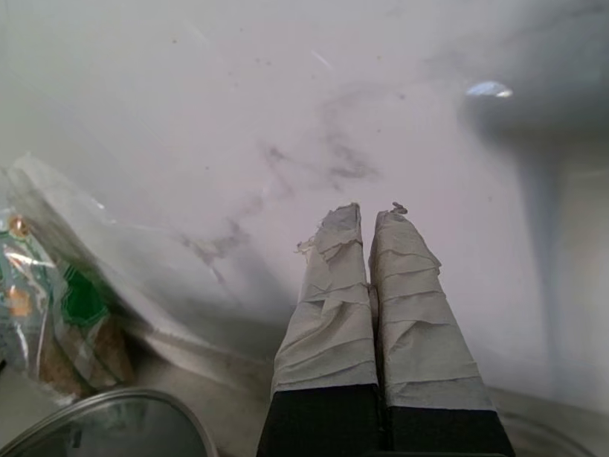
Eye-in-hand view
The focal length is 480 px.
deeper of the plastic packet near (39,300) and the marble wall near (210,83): The plastic packet.
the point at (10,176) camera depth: 44.0 cm.
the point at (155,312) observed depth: 47.1 cm.
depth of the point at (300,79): 17.1 cm.
